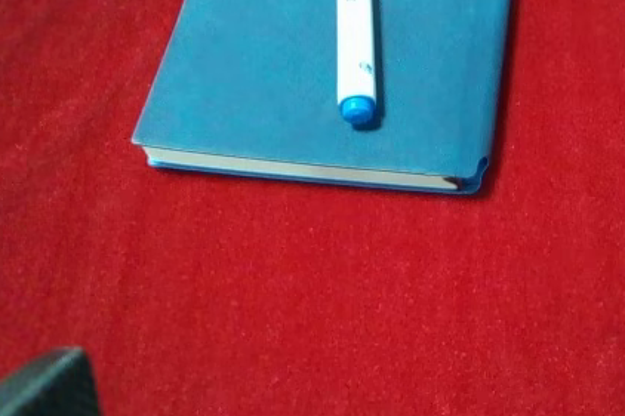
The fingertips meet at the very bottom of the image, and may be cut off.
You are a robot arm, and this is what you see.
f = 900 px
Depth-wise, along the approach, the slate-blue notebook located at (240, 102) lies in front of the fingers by 27 cm.
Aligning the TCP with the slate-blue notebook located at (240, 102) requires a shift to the left.
